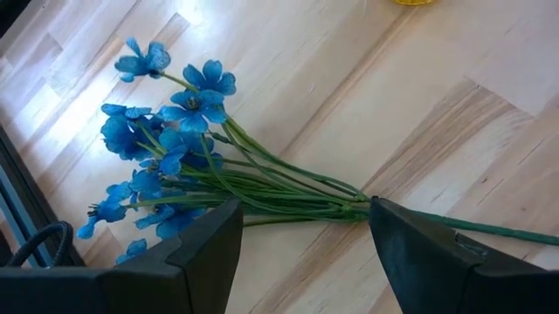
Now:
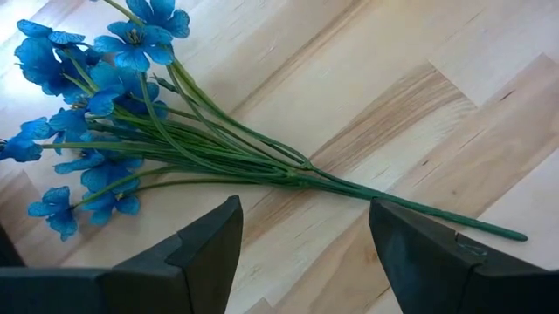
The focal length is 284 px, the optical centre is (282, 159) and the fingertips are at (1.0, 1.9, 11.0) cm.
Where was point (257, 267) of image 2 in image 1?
[324, 303]
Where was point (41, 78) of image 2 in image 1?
[119, 147]
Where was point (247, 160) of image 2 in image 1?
[302, 198]
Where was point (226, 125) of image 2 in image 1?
[278, 167]
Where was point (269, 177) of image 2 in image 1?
[325, 213]
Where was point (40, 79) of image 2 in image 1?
[118, 148]
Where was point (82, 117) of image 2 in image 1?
[156, 177]
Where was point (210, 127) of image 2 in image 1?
[264, 172]
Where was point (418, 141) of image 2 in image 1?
[473, 159]
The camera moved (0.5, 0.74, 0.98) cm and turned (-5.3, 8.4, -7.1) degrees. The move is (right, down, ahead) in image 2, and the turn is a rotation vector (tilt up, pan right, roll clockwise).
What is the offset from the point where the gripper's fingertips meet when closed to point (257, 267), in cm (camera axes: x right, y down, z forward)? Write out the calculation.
Match in image 1: (324, 303)
Lens distortion: small
Without the rotation = (324, 303) rotated by (5.3, -8.4, 7.1) degrees = (266, 272)
Disparity in x = 266 - 257 = 9 px, too small to triangulate
Depth by eye ≈ 16.8 cm
Right of the camera = (x - centre x) * depth / focal length = (257 - 282) * 16.8 / 284 = -1.5 cm
Down from the camera = (y - centre y) * depth / focal length = (267 - 159) * 16.8 / 284 = 6.4 cm
From the fingertips = (right, down, depth) - fingertips = (-1.5, 6.4, 16.8) - (1.0, 1.9, 11.0) = (-2.5, 4.5, 5.8) cm
Between the fingers? no
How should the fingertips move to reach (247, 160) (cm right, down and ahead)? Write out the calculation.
Match in image 1: (302, 198)
Lens distortion: small, but the parallax is too slight for a reliable depth
Depth by eye ≈ 16.5 cm
Right of the camera = (x - centre x) * depth / focal length = (247 - 282) * 16.5 / 284 = -2.0 cm
Down from the camera = (y - centre y) * depth / focal length = (160 - 159) * 16.5 / 284 = 0.1 cm
From the fingertips = (right, down, depth) - fingertips = (-2.0, 0.1, 16.5) - (1.0, 1.9, 11.0) = (-3.0, -1.8, 5.5) cm
Between the fingers? no
